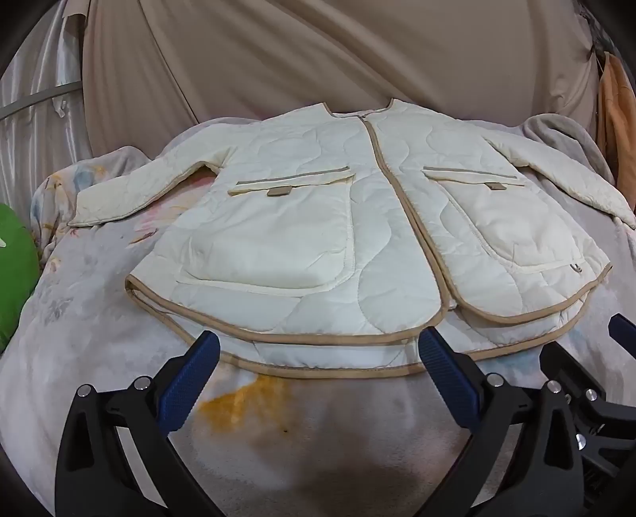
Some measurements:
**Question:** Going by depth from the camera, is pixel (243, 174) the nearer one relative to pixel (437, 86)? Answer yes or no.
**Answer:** Yes.

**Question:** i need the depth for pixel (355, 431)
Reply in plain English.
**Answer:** I'd estimate 0.103 meters.

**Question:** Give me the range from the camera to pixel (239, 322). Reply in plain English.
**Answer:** Estimated at 0.148 meters.

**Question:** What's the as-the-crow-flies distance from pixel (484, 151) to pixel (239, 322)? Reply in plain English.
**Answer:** 0.430 meters

